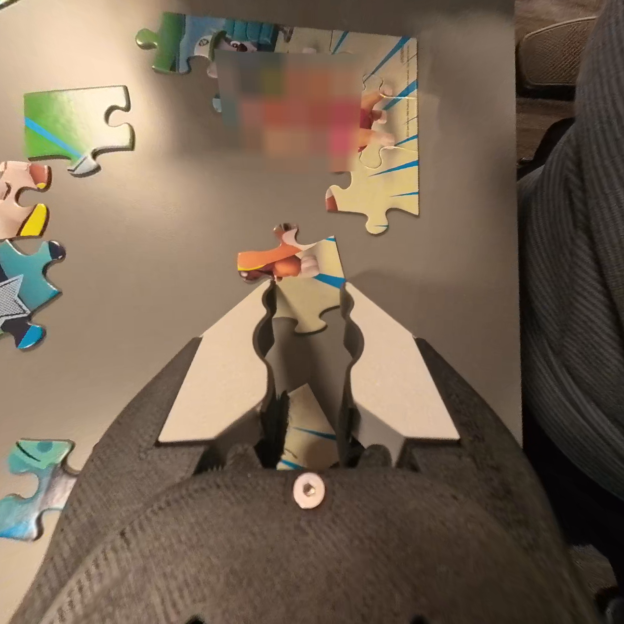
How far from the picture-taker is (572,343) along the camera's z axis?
0.170 metres

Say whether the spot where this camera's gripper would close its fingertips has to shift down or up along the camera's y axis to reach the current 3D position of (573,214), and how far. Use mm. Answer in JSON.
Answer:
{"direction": "up", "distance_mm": 47}

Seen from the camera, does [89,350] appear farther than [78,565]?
Yes

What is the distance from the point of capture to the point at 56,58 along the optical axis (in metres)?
0.165

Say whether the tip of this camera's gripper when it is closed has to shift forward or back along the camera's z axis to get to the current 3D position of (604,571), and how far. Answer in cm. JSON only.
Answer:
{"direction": "forward", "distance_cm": 10.5}

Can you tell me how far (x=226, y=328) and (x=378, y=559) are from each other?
0.256 feet

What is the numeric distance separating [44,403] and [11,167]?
0.451ft

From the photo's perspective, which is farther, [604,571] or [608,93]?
[604,571]

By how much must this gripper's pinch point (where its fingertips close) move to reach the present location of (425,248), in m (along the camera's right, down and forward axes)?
(0.071, -0.024, 0.011)

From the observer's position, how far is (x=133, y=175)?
15.8cm

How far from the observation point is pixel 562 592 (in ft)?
0.136

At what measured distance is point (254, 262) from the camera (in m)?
0.155

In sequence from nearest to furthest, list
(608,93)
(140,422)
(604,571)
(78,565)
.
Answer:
(78,565)
(140,422)
(608,93)
(604,571)

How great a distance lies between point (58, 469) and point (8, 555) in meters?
0.042

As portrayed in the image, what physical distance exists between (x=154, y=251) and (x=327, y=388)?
0.418 ft

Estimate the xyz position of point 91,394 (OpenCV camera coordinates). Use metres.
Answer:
(-0.117, 0.044, 0.139)

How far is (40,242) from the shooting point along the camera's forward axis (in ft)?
0.487

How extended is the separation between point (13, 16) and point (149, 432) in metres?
0.285

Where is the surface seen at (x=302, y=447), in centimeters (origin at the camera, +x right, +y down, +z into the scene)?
(-0.5, 7.3, 14.2)

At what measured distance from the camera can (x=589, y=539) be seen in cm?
24.0

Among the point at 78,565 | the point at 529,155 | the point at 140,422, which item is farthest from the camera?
the point at 529,155

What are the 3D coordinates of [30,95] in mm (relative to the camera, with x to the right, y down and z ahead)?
(-172, -132, 160)

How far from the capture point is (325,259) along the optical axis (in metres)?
0.158

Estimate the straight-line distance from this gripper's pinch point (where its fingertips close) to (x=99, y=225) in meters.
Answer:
0.129

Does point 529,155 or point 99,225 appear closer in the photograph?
point 99,225

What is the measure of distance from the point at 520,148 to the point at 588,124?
113.9 cm

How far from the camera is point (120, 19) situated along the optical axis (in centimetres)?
17.2
